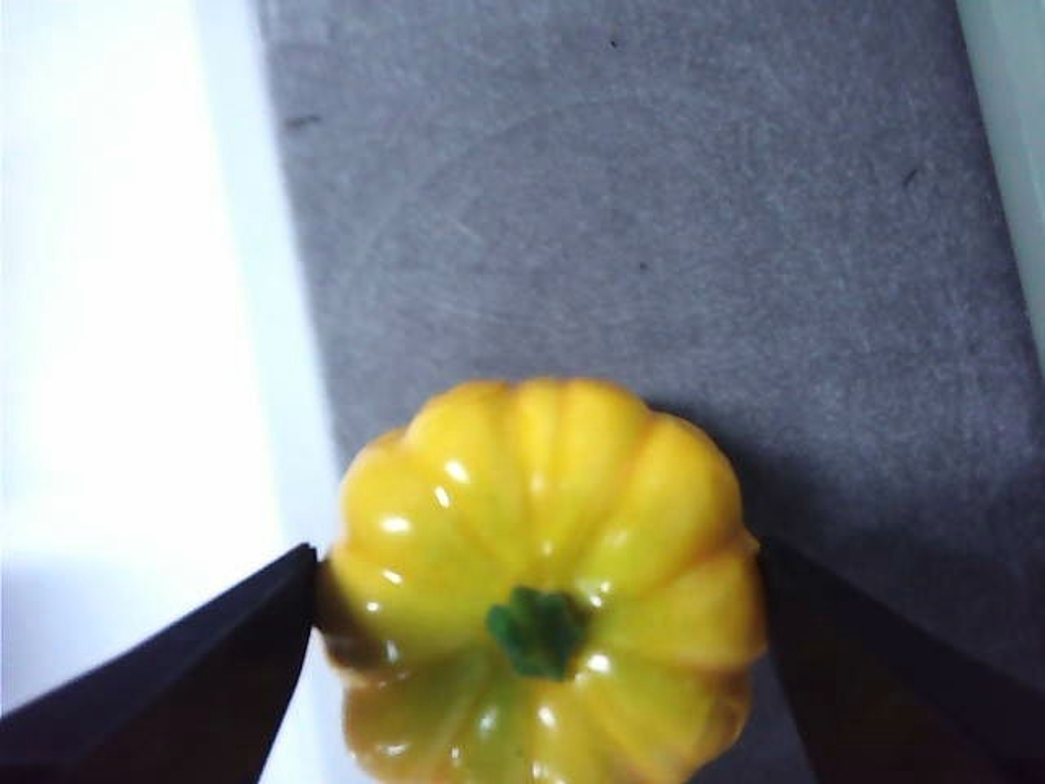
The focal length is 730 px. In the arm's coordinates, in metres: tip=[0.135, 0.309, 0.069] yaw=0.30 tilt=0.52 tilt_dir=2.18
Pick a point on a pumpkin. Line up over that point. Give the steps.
Pumpkin: at (542, 564)
Where the gripper would land: (541, 566)
Error right in the picture ≈ 0.003 m
Error up in the picture ≈ 0.002 m
Picture right, in the arm's axes = (cos(yaw), sin(yaw)) = (cos(0.30), sin(0.30)) = (0.955, 0.296)
Picture up, in the arm's axes = (-sin(yaw), cos(yaw)) = (-0.296, 0.955)
Move = error right × picture right + error up × picture up = 0.003 × (0.955, 0.296) + 0.002 × (-0.296, 0.955) = (0.002, 0.003) m
Goal = tip + move = (0.135, 0.309) + (0.002, 0.003) = (0.137, 0.312) m
Distance to move = √(0.002² + 0.003²) = 0.004 m
Lined up before the move (within 0.02 m)? 0.004 < 0.02, so yes
